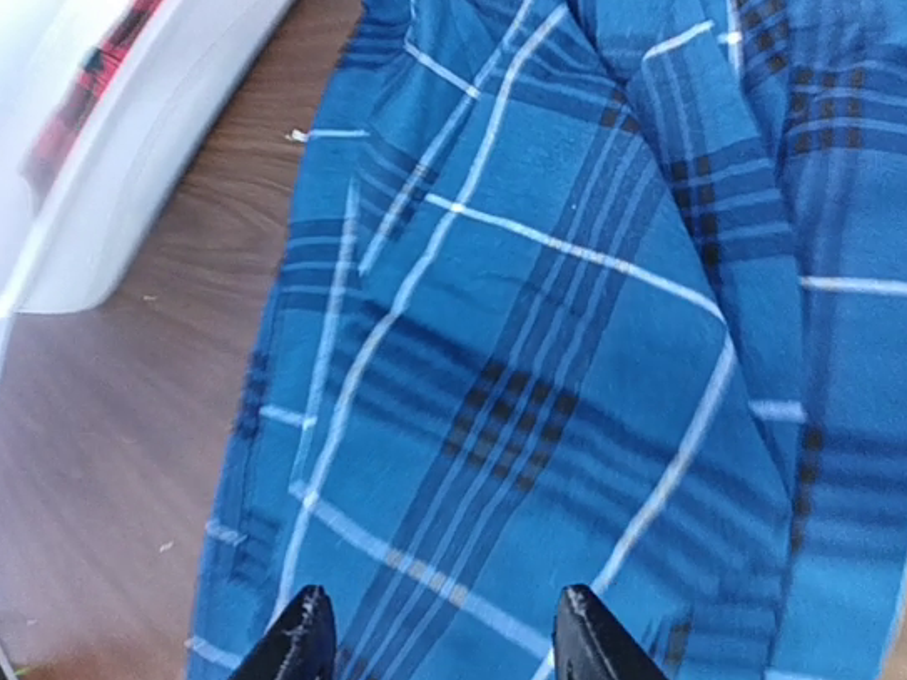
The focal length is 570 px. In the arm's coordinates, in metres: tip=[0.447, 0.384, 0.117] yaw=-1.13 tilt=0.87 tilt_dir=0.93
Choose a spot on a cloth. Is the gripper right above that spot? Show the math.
Cloth: pixel (607, 321)
Spot straight below the gripper: (575, 564)
Gap right in the picture ≈ 0.017 m
Gap up in the picture ≈ 0.072 m
Picture right, in the arm's axes = (cos(yaw), sin(yaw)) = (cos(-1.13), sin(-1.13)) = (0.427, -0.904)
Picture up, in the arm's axes = (-sin(yaw), cos(yaw)) = (0.904, 0.427)
Move = gap right · picture right + gap up · picture up = 0.017 · (0.427, -0.904) + 0.072 · (0.904, 0.427) = (0.072, 0.015) m
Goal = tip + move = (0.447, 0.384) + (0.072, 0.015) = (0.519, 0.399) m
Distance to move = √(0.072² + 0.015²) = 0.074 m
Lined up (within 0.02 m)? 0.074 ≥ 0.02, so no
